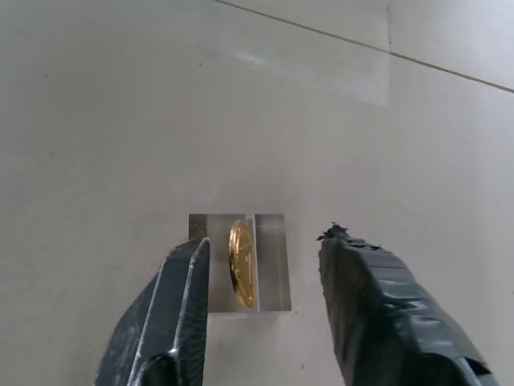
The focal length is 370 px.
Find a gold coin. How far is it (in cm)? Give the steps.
Location: (240, 237)
Endpoints: (240, 220), (243, 305)
Size in the image = sqrt((243 - 240)**2 + (305 - 220)**2) = 85 px
Actual size ~ 3.0 cm
Depth = focal length * actual size / size in the image = 370 * 3.0 / 85 = 13.1 cm
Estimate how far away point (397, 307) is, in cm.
6.4
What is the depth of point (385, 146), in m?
0.17
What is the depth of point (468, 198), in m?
0.16
